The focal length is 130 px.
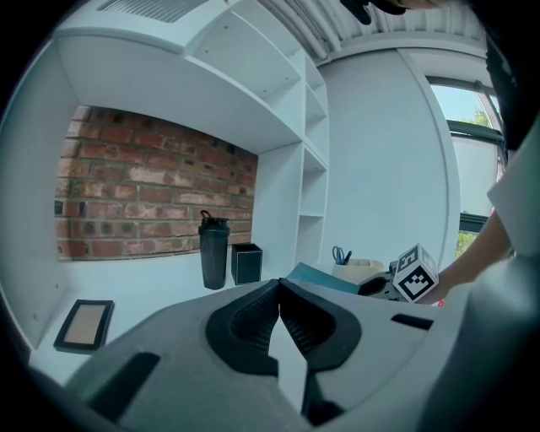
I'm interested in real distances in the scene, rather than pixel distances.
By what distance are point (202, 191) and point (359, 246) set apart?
0.926 metres

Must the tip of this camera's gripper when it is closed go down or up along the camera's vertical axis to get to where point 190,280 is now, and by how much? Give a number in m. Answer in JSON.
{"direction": "down", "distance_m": 0.155}

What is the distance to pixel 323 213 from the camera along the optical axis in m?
0.615

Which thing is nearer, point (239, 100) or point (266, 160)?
point (239, 100)

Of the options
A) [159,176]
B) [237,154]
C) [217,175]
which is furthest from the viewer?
[237,154]

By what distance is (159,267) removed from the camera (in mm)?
297

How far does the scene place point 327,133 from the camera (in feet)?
1.957

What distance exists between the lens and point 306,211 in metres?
0.673

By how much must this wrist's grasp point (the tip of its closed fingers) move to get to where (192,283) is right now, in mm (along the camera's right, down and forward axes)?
(-259, 157, 224)

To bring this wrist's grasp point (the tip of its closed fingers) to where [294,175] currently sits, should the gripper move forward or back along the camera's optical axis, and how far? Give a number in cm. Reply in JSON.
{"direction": "forward", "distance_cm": 31.2}

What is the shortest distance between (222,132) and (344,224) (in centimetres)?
84.5

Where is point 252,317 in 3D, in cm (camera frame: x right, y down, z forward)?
(-1.3, 6.4, 6.8)

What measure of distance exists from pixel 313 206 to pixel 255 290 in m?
0.614

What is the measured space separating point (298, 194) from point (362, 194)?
1.905ft

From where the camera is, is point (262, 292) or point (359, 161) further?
point (359, 161)

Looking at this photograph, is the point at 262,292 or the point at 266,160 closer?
the point at 262,292

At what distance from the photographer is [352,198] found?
0.756 meters

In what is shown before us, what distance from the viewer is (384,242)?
24.89 inches

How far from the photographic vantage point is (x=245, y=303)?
0.220 ft

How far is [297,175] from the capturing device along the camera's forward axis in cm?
41.2

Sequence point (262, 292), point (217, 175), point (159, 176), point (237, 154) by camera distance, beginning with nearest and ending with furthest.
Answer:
point (262, 292) < point (159, 176) < point (217, 175) < point (237, 154)

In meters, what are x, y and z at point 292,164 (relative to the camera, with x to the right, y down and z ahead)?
(0.067, -0.179, 0.427)

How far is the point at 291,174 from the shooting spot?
429 mm

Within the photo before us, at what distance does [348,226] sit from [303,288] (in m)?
0.832

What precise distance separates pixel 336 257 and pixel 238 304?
46.8 cm

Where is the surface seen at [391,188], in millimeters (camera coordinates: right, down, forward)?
(723, -168, 610)

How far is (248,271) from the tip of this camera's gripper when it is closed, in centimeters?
31.1
